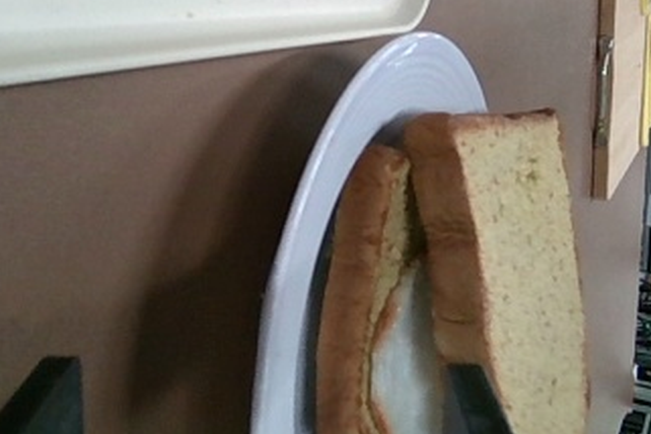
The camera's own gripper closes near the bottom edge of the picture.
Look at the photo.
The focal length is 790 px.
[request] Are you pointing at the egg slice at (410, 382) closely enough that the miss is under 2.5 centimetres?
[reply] no
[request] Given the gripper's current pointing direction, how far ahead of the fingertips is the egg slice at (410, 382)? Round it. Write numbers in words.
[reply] eleven centimetres
